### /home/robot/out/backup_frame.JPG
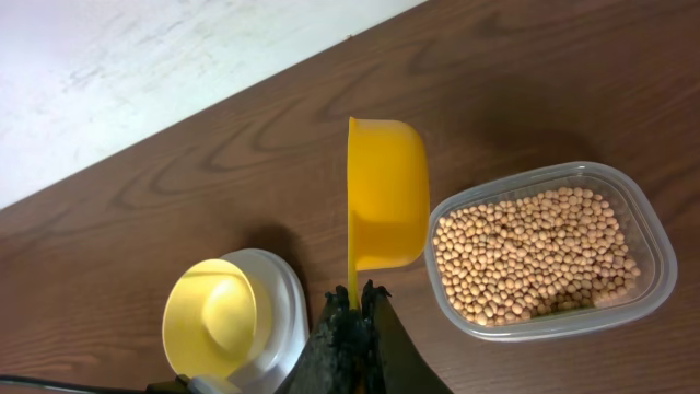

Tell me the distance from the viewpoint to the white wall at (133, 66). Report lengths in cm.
Approximately 46.7 cm
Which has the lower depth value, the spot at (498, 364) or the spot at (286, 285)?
The spot at (498, 364)
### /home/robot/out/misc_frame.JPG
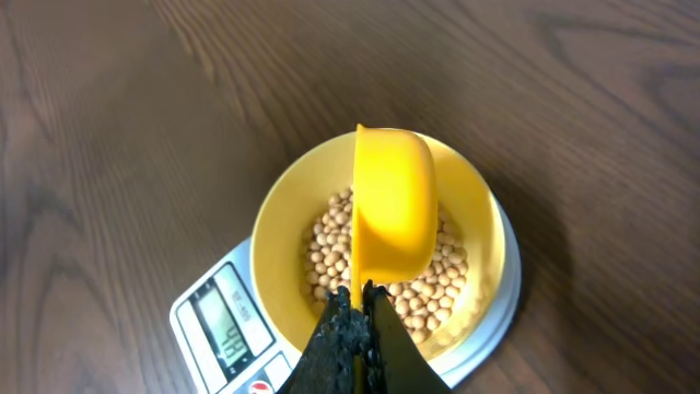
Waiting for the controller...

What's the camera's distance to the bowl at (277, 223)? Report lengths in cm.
Approximately 19.2 cm
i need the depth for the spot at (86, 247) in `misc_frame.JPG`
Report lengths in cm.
Approximately 31.6 cm
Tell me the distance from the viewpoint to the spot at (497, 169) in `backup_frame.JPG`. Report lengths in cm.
Approximately 36.1 cm
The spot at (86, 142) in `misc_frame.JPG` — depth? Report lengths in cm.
Approximately 38.0 cm
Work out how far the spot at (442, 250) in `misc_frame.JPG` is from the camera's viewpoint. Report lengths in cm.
Approximately 19.0 cm
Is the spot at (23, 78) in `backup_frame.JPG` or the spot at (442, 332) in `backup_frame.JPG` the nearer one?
The spot at (442, 332) in `backup_frame.JPG`
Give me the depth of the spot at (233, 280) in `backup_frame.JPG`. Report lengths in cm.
Approximately 38.5 cm
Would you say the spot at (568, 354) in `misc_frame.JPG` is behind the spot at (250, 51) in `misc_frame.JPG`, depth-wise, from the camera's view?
No
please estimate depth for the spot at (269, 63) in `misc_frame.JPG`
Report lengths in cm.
Approximately 36.3 cm
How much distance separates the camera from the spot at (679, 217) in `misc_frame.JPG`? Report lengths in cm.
Approximately 21.0 cm
